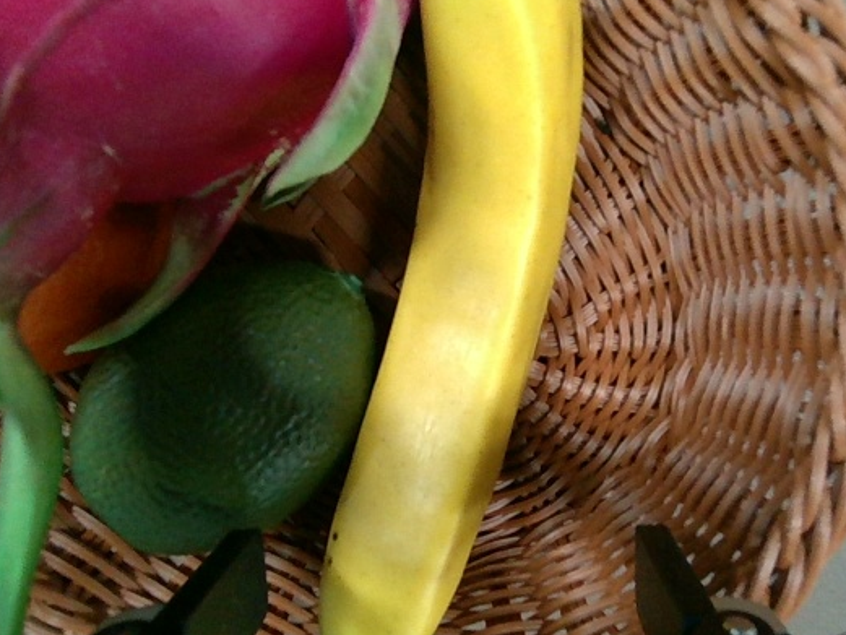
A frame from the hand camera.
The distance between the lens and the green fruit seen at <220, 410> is 6in.
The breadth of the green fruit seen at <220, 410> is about 2in.
